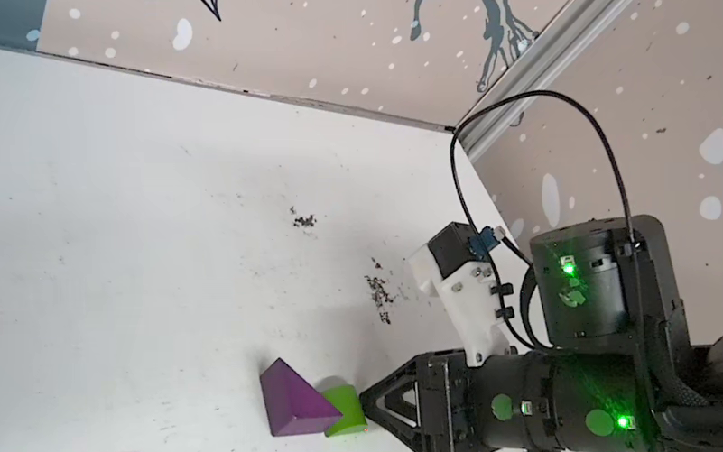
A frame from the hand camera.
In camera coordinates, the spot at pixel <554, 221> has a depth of 81.2cm.
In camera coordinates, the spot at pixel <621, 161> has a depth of 74.4cm.
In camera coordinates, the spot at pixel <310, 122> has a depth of 65.1cm.
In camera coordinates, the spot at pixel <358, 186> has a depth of 63.5cm.
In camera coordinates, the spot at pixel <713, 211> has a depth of 66.1cm.
